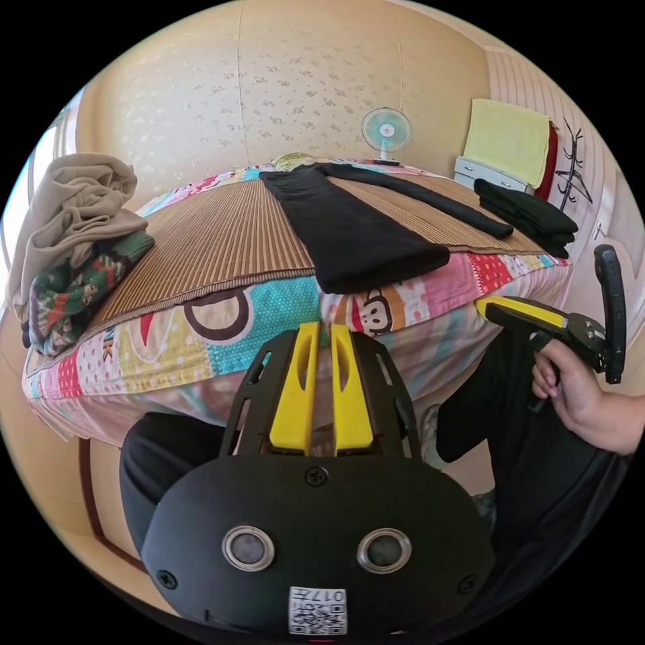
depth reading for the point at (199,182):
41.6in
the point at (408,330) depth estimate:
8.3in
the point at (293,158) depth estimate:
42.1in
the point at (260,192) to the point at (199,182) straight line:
47.4in
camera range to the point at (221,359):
6.7in
